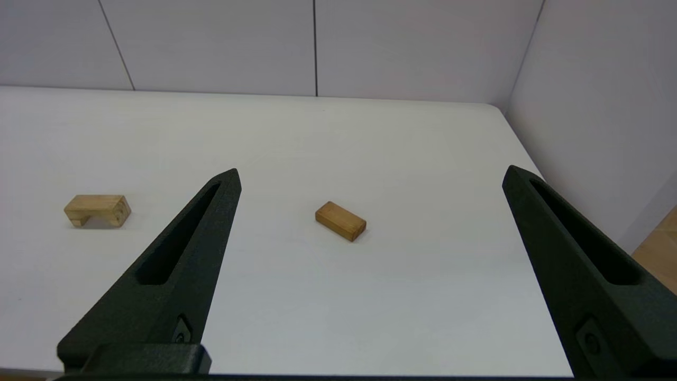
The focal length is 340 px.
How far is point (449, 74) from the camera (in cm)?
66.6
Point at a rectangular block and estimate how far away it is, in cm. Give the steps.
Pixel: (335, 217)
Endpoints: (319, 208), (361, 232)
Span in the image = √((361 - 319)² + (232 - 208)²) = 48 px
Real span ≈ 6.4 cm
Distance = focal length · real span / span in the image = 340 · 6.4 / 48 = 45.3 cm
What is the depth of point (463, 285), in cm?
37.1
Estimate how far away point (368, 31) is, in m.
0.62
